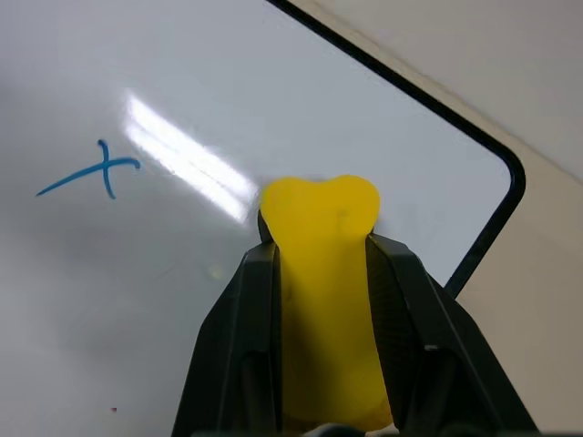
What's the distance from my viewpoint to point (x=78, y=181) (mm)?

126 mm

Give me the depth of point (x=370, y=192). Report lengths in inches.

4 in

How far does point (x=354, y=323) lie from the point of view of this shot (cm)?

10 cm

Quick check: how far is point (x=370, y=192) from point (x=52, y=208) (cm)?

11 cm

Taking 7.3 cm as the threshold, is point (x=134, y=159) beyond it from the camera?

Yes

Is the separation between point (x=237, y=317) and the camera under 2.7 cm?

No

